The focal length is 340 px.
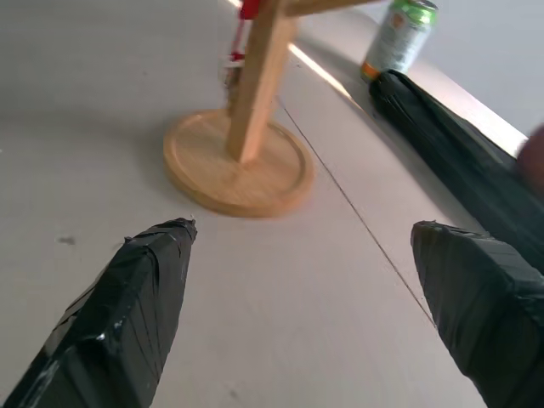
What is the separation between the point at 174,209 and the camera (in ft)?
0.763

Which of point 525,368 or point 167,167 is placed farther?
point 167,167

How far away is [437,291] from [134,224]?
181mm

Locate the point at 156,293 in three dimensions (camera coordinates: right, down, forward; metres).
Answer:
(-0.023, 0.019, 0.071)

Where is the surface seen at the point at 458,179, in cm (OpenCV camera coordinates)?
(20.8, -2.6, 36.2)

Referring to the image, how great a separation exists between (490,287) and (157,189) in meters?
0.215

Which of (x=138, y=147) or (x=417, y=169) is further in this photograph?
(x=417, y=169)

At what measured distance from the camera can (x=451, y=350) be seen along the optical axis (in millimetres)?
79

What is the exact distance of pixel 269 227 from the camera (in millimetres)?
249

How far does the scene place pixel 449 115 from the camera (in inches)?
15.91

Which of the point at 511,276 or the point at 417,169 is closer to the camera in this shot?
the point at 511,276

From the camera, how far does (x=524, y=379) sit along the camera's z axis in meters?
0.061

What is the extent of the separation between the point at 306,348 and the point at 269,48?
179mm

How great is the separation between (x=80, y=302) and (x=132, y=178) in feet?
0.630

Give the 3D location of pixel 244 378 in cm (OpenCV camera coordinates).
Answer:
(-1.2, 8.8, 16.8)

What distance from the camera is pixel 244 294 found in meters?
0.202

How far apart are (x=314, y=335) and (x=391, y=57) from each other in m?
0.420

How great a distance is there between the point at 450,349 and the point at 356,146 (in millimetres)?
315

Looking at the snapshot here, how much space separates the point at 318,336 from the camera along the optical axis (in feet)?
0.645

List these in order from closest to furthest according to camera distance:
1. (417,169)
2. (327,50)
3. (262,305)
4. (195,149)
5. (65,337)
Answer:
(65,337) → (262,305) → (195,149) → (417,169) → (327,50)

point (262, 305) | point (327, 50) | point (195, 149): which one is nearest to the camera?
point (262, 305)

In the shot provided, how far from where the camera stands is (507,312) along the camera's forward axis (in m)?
0.062

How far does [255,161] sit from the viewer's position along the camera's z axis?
0.284 metres
